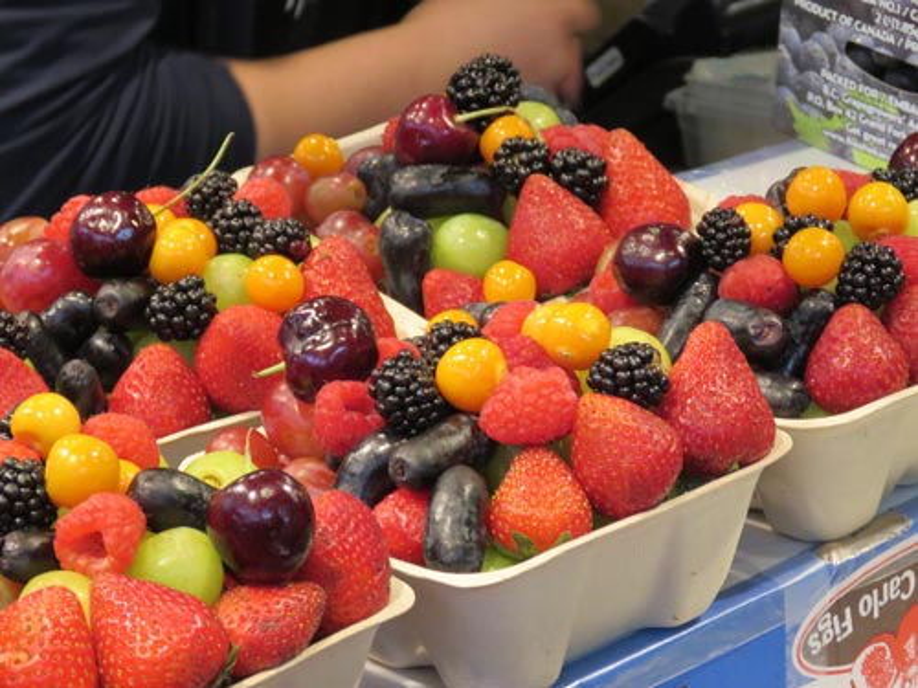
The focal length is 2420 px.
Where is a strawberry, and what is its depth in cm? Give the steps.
Pixel: (716, 404)
Edges: (702, 323), (729, 468)
Size in pixels = √((729 − 702)² + (468 − 323)²) = 147 px
True size ≈ 4.0 cm
Distance from the camera = focal length × true size ÷ size in pixels = 2420 × 4.0 ÷ 147 = 65.9 cm
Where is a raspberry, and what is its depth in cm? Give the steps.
Pixel: (529, 406)
Edges: (480, 424), (573, 391)
Size in pixels = √((573 − 480)² + (424 − 391)²) = 99 px
True size ≈ 2.6 cm
Distance from the camera = focal length × true size ÷ size in pixels = 2420 × 2.6 ÷ 99 = 63.6 cm
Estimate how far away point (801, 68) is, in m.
0.957
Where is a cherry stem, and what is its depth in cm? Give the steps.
Pixel: (199, 177)
Edges: (158, 213), (234, 134)
Size in pixels = √((234 − 158)² + (213 − 134)²) = 110 px
True size ≈ 3.4 cm
Distance from the camera = focal length × true size ÷ size in pixels = 2420 × 3.4 ÷ 110 = 74.8 cm
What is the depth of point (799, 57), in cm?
95.7
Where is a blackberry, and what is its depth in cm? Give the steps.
Pixel: (630, 375)
Edges: (592, 366), (669, 382)
Size in pixels = √((669 − 592)² + (382 − 366)²) = 79 px
True size ≈ 2.1 cm
Distance from the camera = focal length × true size ÷ size in pixels = 2420 × 2.1 ÷ 79 = 64.3 cm
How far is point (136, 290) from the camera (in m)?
0.722
